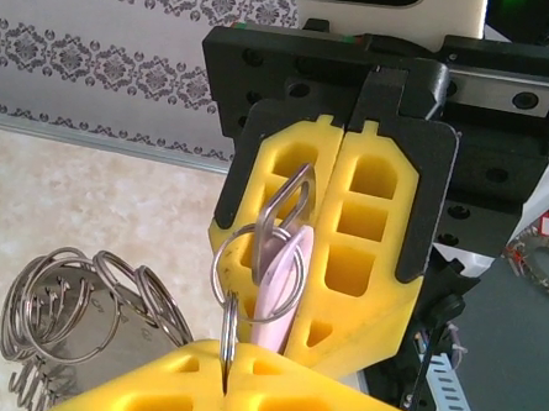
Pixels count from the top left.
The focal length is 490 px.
In this photo, of the surface at [386, 16] and the surface at [453, 358], the more distant one is the surface at [453, 358].
The depth of the surface at [482, 251] is 16.8 centimetres.
The camera sees the surface at [448, 145] at a depth of 11.8 centimetres.
Depth-wise, of the surface at [421, 272] and the surface at [140, 404], the nearer is the surface at [140, 404].
Measured from the camera, the surface at [270, 182] is 12.4 centimetres away.
The segment joining the surface at [448, 145] and the surface at [270, 182] has a length of 4.3 centimetres.
The actual distance between the surface at [140, 404] and the surface at [453, 358] is close to 59.4 centimetres.
